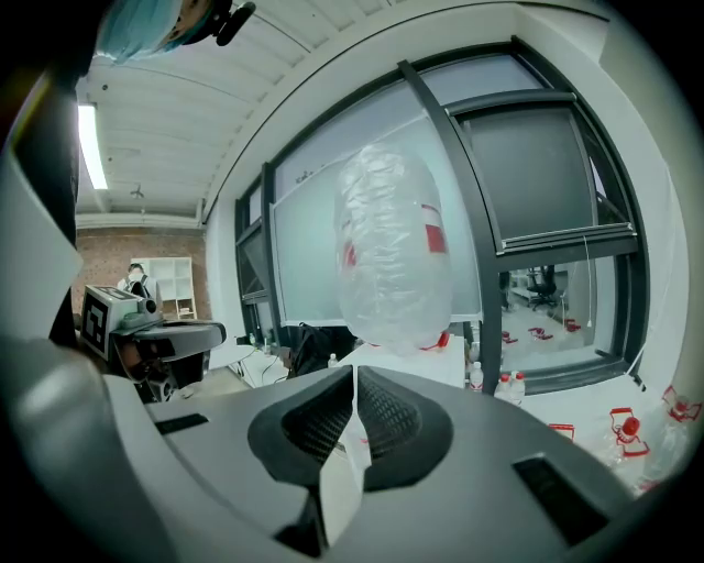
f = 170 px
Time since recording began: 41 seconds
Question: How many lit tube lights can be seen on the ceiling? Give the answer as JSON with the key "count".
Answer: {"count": 1}

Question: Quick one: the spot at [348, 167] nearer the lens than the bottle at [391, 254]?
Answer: no

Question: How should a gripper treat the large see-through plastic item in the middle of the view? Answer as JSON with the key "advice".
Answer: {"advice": "Grip it gently, since the thin crinkled plastic could dent or crumple if squeezed hard."}

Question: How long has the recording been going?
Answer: 41 seconds

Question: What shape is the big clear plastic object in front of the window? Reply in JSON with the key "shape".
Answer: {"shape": "rounded cylinder"}

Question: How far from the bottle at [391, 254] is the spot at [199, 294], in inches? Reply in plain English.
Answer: 153.6 inches

